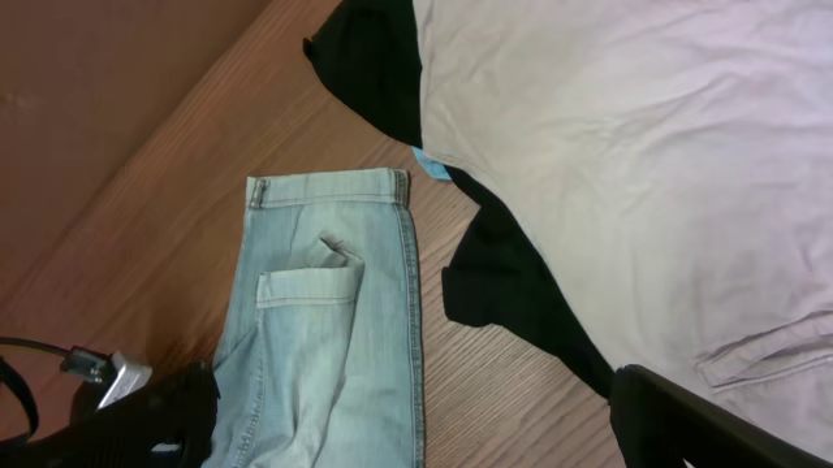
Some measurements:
What's the approach distance from the fingertips to the black cloth at (501, 291)? -> 8.8 inches
Is the black cloth at (501, 291) positioned to the left or right of the gripper in this frame? -> right
